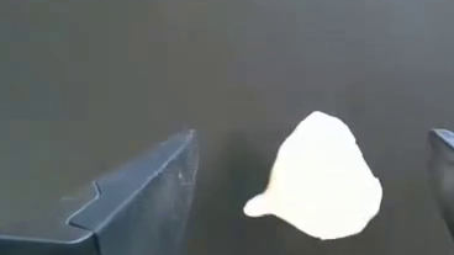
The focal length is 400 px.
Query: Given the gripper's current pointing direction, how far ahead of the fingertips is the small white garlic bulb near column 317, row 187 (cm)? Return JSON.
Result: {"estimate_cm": 0.7}
